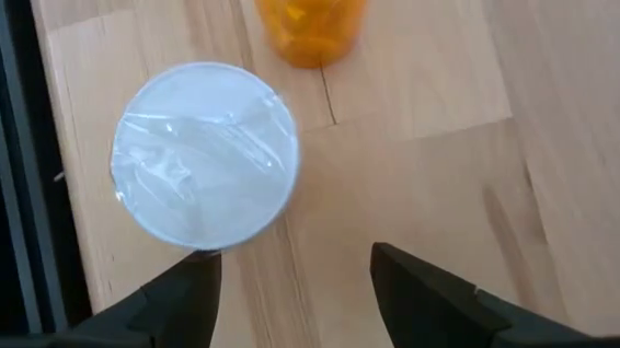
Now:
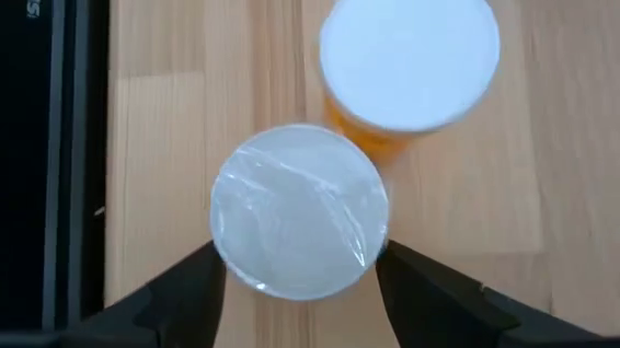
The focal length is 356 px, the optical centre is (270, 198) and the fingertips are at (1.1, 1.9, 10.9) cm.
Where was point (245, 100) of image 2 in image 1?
[180, 24]
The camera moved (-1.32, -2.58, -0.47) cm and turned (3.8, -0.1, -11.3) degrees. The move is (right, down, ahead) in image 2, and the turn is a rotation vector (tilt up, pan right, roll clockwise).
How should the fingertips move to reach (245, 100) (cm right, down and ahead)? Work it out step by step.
Same point in image 1: (180, 24)
Lens distortion: small
Corrected for the turn = (180, 24) rotated by (-3.8, 0.1, 11.3) degrees = (216, 39)
Shift in y = 39 − 100 = -61 px
Pixels from centre = 39 − 198 = -159 px
Depth = (focal length × move down − pixels from centre × move ahead) / shift = (356 × (-2.58) − (-159) × (-0.47)) / (-61) = (-918.48 − 74.73) / (-61) = -993.21 / (-61) = 16.3 cm
Right of the camera = (x − centre x) × depth / focal length = (245 − 270) × 16.3 / 356 = -1.1 cm
Down from the camera = (y − centre y) × depth / focal length = (100 − 198) × 16.3 / 356 = -4.5 cm
Offset = (right, down, depth) − fingertips = (-1.1, -4.5, 16.3) − (1.1, 1.9, 10.9) = (-2.2, -6.4, 5.4) cm
Between the fingers? no
